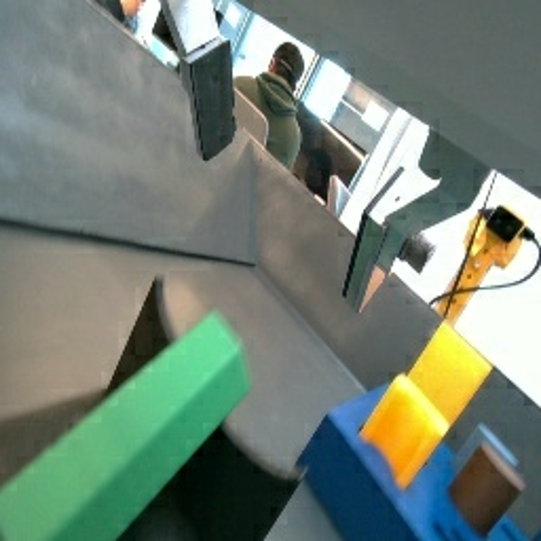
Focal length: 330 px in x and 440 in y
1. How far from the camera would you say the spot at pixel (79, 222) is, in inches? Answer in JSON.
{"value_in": 12.8}
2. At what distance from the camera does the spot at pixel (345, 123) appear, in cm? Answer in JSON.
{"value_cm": 361.9}
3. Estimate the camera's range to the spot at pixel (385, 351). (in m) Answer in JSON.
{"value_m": 0.547}
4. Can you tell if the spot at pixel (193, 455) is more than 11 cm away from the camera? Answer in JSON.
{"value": true}
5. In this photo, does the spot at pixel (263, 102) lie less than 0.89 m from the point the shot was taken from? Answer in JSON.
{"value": false}
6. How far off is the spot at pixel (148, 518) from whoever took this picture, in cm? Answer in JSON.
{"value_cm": 17.3}
